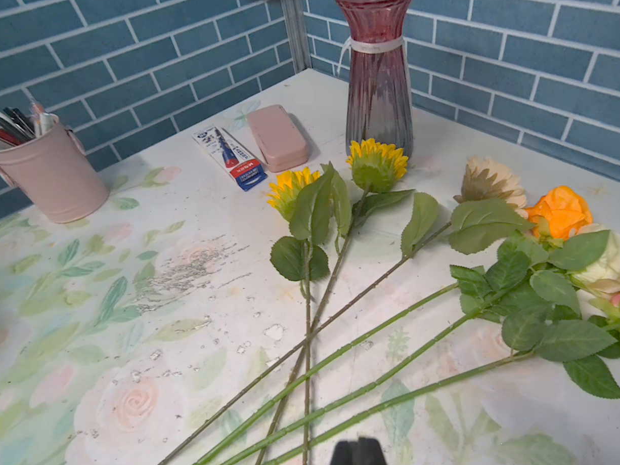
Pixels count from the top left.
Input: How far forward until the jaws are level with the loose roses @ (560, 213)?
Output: 29.7 centimetres.
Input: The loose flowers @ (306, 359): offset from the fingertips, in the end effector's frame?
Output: 4.4 centimetres to the left, 14.3 centimetres down, 19.5 centimetres forward.
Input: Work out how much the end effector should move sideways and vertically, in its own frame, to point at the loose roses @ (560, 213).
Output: 22.8 centimetres to the right, 3.8 centimetres down.
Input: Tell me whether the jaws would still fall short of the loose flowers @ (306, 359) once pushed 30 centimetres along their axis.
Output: No.
